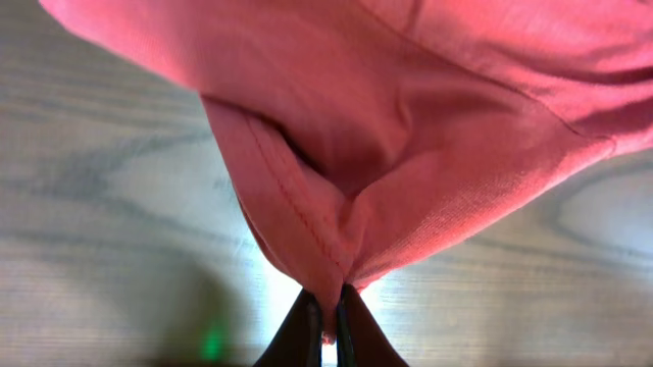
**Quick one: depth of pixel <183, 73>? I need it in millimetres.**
164 mm

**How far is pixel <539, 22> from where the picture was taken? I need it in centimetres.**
17.1 cm

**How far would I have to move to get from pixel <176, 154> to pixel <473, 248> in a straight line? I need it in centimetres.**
20.3 cm

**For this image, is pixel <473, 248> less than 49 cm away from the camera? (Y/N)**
Y

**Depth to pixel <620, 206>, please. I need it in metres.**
0.230 m

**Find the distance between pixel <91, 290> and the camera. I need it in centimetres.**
21.6 cm

